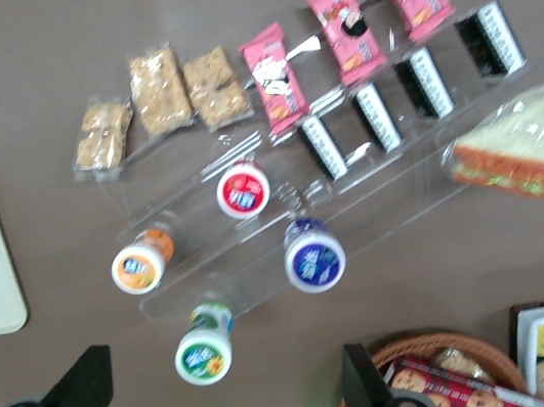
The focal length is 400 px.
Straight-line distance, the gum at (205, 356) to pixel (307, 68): 0.396 meters.
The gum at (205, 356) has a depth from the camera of 0.387 meters.
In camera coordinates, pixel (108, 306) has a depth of 0.623 meters.
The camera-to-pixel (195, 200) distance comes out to 0.588 meters.
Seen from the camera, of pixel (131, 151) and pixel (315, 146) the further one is pixel (131, 151).
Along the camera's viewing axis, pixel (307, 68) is 0.553 meters out.
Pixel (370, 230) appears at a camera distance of 0.605 meters.
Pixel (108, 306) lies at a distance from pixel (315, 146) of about 0.430 meters.
